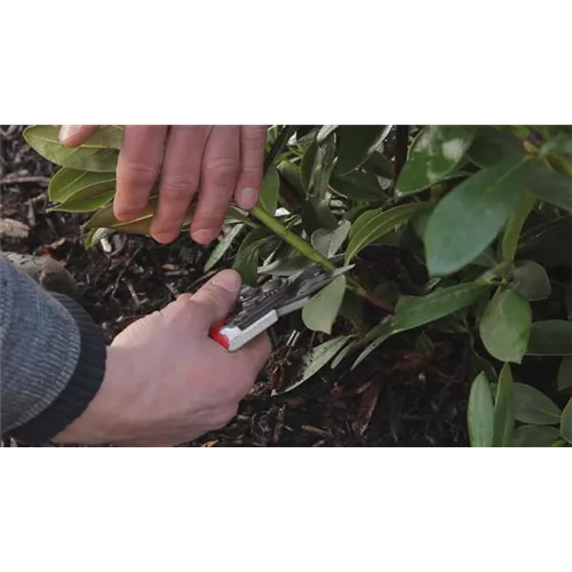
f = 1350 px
Quick check: how far is the green leaf at column 473, row 216 from the plant stem at column 314, row 254 in inches? 9.6
Quick one: depth of the pruning shears at column 271, row 304 in inches? 37.6
What's the range from the camera to pixel column 40, row 314 in inches? 32.8
camera to the plant stem at column 314, row 254 distance pls
Answer in inches. 37.4
If I'm looking through this camera, how far away is the green leaf at column 473, row 216 in inches? 28.4
How far is it from pixel column 535, row 137 over to the pruning shears at column 271, row 304 in inches? 10.7
What's the depth of pixel column 535, row 137 in this frame in inches? 29.6
